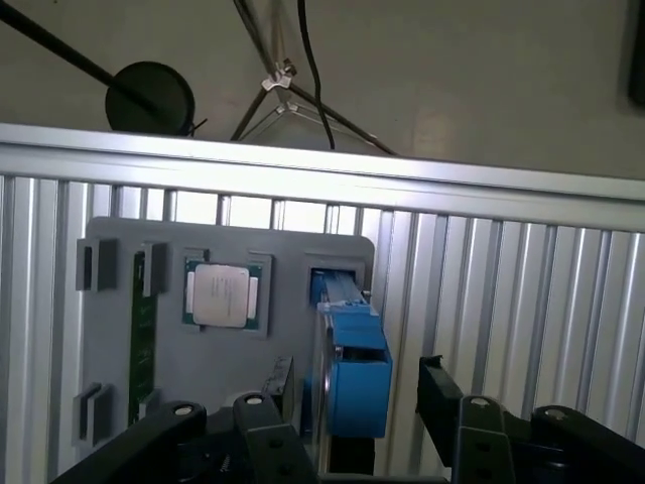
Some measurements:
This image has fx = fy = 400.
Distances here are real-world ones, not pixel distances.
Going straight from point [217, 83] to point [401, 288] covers 97.8 centimeters.
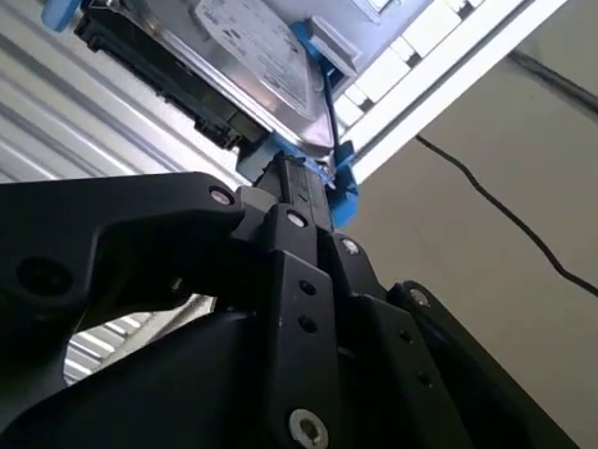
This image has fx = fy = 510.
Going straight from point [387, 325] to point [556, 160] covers 133.5 centimeters.
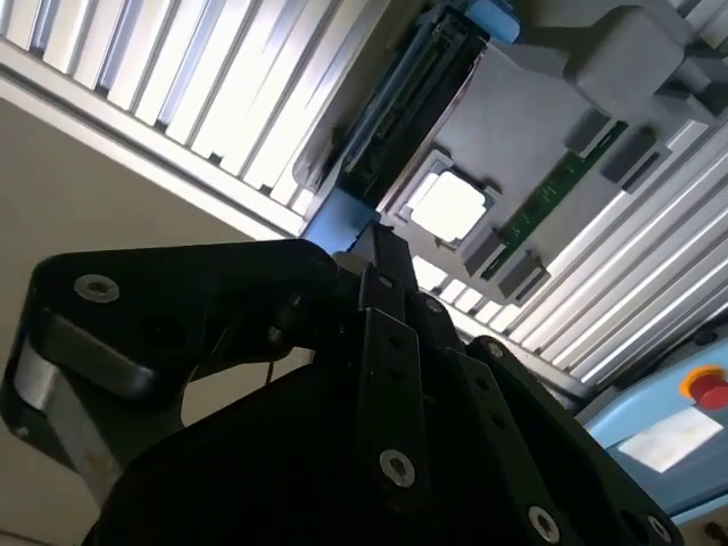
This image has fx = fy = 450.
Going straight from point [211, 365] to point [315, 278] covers 3.0 centimeters.
